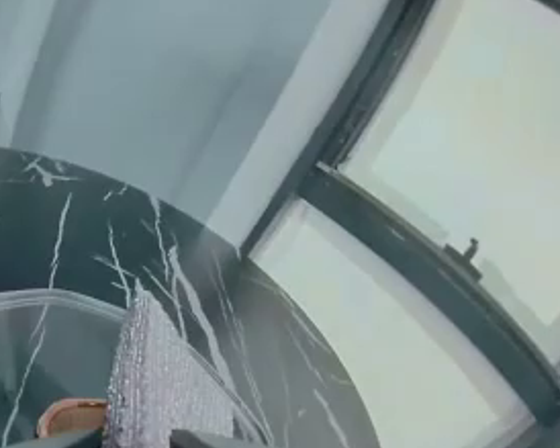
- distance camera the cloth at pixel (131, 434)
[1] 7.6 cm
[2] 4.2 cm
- 1
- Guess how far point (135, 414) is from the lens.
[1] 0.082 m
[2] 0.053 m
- 1
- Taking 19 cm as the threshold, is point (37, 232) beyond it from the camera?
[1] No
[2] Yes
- 2
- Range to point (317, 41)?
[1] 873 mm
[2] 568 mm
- 2
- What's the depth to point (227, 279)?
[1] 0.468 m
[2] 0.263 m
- 1
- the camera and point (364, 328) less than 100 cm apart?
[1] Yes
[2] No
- 1
